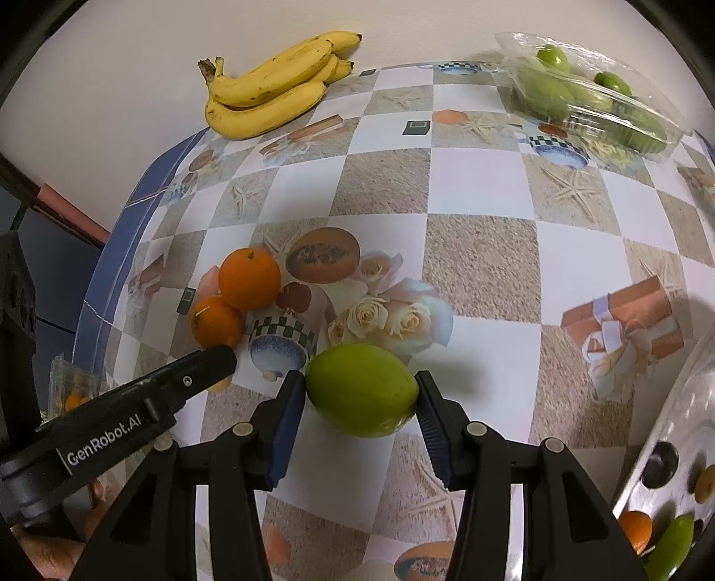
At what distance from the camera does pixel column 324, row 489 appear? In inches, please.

The camera is 4.9 in from pixel column 324, row 489.

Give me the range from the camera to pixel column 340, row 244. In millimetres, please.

170 mm or so.

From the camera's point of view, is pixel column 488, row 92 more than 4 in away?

yep

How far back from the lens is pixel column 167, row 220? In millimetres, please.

It's 279 mm away.

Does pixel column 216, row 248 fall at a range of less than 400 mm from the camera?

yep

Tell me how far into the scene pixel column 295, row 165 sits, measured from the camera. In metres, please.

About 0.215 m from the camera.

